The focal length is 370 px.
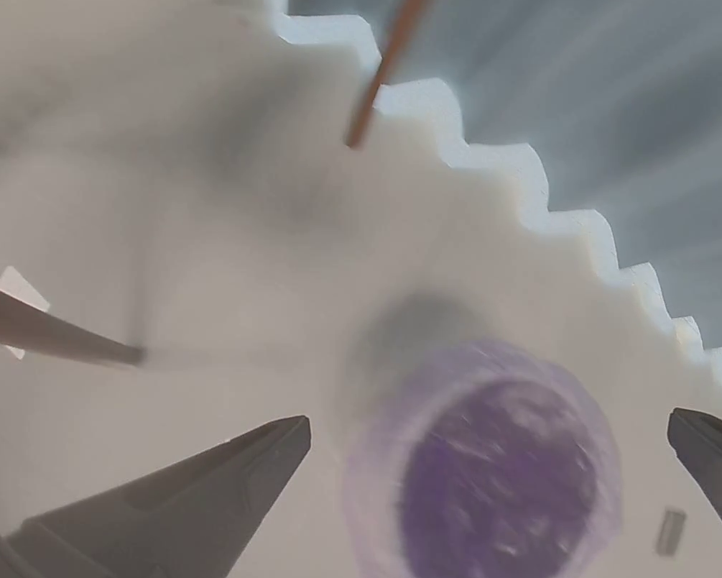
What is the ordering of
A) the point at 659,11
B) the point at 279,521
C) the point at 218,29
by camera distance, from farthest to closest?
1. the point at 218,29
2. the point at 279,521
3. the point at 659,11

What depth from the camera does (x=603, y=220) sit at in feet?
2.141

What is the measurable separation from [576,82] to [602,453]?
469mm

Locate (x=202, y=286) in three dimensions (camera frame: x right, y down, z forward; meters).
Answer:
(-0.201, 0.000, 0.483)

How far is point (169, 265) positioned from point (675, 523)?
1.132 meters

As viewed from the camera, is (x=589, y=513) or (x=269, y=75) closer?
(x=589, y=513)

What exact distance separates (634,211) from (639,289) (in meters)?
0.222

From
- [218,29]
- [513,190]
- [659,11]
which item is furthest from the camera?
[513,190]

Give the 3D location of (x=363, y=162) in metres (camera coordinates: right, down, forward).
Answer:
(-0.002, -0.192, 0.562)

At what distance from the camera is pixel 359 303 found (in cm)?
53.0

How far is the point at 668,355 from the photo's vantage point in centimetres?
68.1

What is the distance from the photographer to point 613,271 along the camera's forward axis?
2.203 feet

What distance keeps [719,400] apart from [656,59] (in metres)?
0.973

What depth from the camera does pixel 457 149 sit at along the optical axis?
61.0cm

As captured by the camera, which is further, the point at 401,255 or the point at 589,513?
the point at 401,255

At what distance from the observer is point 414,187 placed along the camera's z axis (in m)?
0.577

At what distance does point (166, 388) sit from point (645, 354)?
87.3 cm

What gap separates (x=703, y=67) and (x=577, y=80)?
0.175 meters

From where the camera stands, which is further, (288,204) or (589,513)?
(288,204)

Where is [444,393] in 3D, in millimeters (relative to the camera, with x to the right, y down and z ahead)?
(65, 87, 299)

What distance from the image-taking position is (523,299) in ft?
1.971

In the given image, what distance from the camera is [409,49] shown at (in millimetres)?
481

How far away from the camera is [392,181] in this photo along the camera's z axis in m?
0.569
